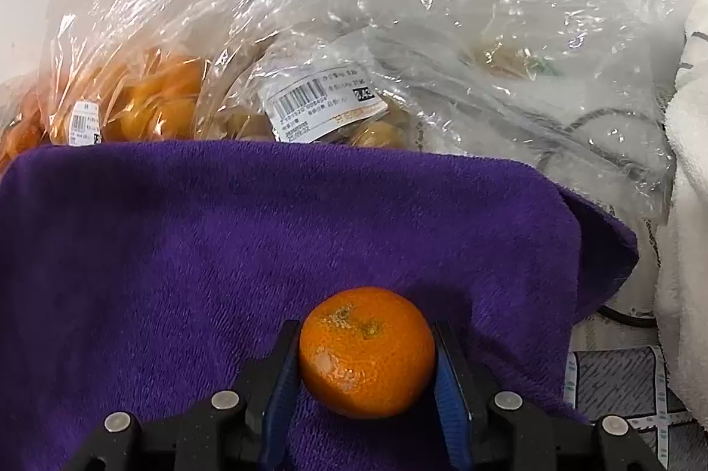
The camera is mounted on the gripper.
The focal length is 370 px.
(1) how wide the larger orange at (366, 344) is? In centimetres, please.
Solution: 4 centimetres
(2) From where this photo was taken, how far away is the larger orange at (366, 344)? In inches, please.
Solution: 4 inches
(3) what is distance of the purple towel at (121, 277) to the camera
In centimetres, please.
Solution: 15 centimetres
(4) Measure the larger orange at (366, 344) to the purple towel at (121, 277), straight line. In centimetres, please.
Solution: 13 centimetres
